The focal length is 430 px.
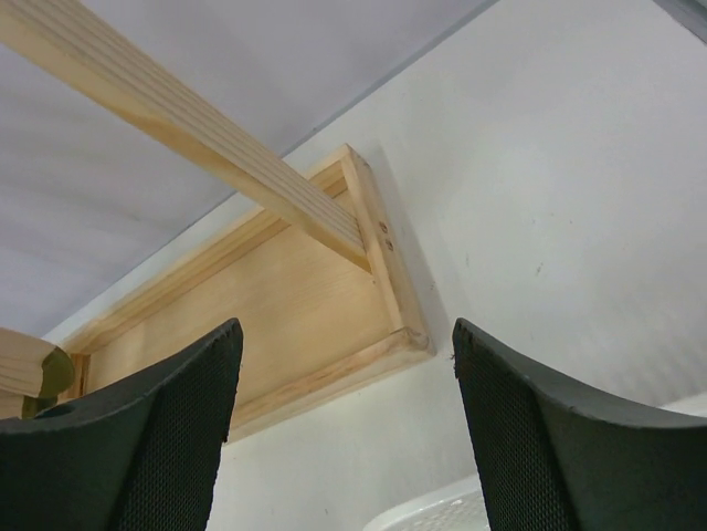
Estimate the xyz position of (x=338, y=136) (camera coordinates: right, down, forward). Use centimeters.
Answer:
(-1.7, -16.7, 55.5)

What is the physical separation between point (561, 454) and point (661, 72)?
414 mm

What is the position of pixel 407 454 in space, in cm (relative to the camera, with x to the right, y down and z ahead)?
(4.7, 16.0, 36.8)

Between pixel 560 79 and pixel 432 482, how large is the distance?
1.262 feet

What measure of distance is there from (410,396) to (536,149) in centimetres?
25.4

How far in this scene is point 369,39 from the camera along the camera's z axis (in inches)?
20.42

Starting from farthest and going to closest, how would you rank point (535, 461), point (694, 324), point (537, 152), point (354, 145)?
1. point (354, 145)
2. point (537, 152)
3. point (694, 324)
4. point (535, 461)

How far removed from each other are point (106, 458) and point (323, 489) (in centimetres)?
37.7

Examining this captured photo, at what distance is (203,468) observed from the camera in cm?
10.8

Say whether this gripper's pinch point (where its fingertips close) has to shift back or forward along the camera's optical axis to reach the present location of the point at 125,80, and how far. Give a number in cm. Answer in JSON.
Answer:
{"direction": "forward", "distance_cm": 6.9}

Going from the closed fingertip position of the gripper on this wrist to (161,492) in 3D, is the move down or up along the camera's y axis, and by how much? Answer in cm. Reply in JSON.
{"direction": "down", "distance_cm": 2.4}

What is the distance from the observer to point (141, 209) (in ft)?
2.122

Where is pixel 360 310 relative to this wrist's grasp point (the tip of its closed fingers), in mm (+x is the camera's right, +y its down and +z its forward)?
(11, 23, 288)

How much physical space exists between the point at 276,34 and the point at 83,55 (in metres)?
0.334

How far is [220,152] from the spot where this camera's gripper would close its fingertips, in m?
0.166

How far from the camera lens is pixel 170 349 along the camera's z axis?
0.584 m

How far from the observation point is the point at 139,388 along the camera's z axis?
0.087 m

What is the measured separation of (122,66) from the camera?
221mm

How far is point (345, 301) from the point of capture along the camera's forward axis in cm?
45.1

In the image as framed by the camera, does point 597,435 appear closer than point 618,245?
Yes

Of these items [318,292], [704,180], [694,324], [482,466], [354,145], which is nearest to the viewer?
[482,466]

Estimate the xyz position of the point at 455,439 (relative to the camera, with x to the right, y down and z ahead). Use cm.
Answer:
(8.5, 14.1, 35.0)

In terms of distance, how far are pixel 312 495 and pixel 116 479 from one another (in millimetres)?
379

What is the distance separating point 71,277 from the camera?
731 millimetres

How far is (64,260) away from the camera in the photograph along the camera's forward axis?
695mm

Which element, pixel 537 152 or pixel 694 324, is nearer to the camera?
pixel 694 324

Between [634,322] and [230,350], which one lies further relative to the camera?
[634,322]
